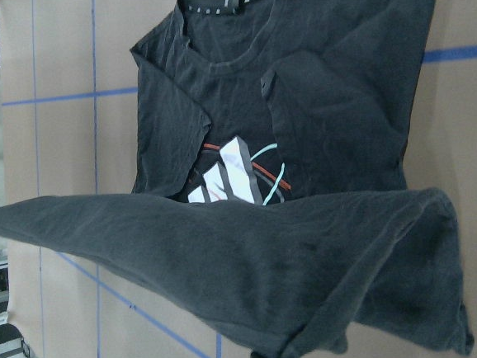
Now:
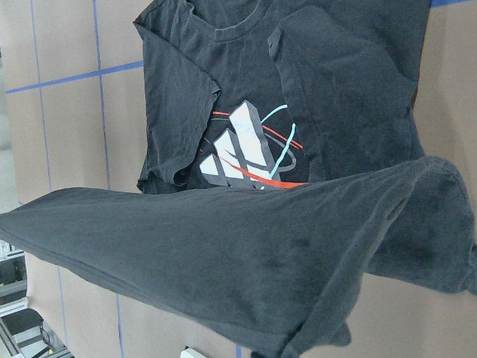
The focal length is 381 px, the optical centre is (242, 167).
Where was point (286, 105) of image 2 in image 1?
[276, 145]
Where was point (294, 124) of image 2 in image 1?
[283, 165]
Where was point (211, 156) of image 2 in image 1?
[200, 187]
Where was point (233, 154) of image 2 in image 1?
[222, 188]
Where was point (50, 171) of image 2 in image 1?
[40, 187]
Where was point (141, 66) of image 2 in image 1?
[135, 92]
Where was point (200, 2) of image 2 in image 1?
[196, 36]
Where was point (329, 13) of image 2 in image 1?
[322, 59]
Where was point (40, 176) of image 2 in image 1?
[29, 191]
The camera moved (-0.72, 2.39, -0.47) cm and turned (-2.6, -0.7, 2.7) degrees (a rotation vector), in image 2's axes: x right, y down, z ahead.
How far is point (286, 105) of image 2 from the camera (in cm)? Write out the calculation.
Match in image 1: (276, 145)
Lens distortion: small
Corrected for the turn = (276, 145) rotated by (2.6, 0.7, -2.7) degrees = (279, 126)
Parallax in y = 126 - 105 = 21 px
Pixels from centre = 126 - 167 = -41 px
Depth = (focal length · move down - pixels from centre · move ahead) / parallax = (381 · 2.39 - (-41) · (-0.47)) / 21 = (910.59 - 19.27) / 21 = 891.32 / 21 = 42.4 cm
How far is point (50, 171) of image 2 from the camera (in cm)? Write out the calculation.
Match in image 1: (40, 187)
Lens distortion: small
Corrected for the turn = (40, 187) rotated by (2.6, 0.7, -2.7) degrees = (47, 179)
Parallax in y = 179 - 171 = 8 px, too small to triangulate
Depth ≈ 109.3 cm
